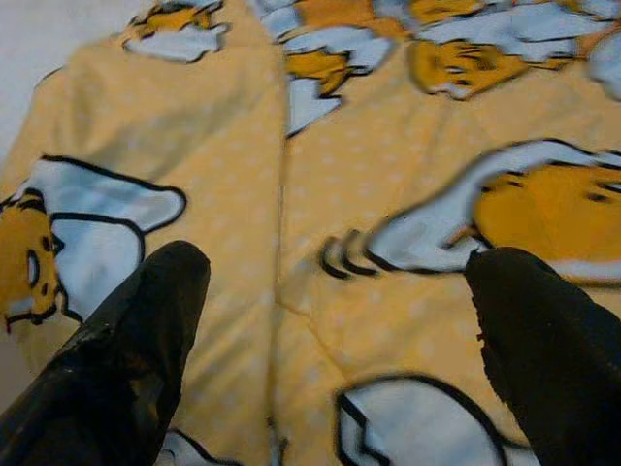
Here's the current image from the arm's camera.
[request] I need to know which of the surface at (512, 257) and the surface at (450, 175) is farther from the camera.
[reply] It would be the surface at (450, 175).
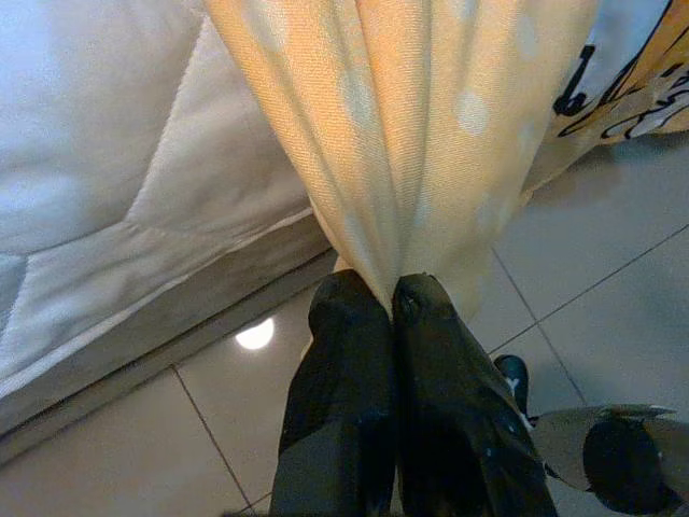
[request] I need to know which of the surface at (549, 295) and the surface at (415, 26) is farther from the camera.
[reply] It would be the surface at (549, 295).
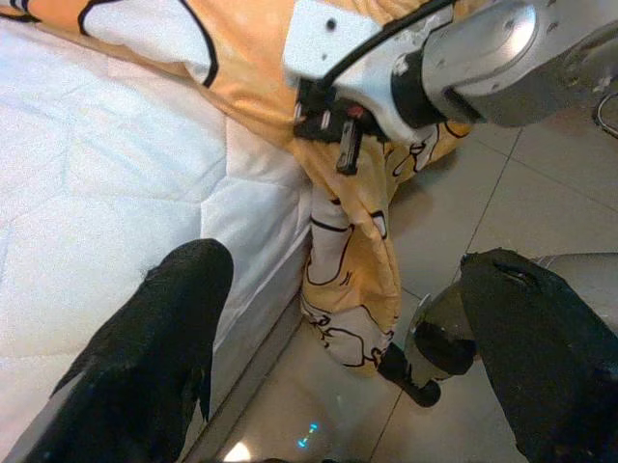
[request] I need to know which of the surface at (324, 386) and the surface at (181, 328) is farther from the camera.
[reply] It would be the surface at (324, 386).
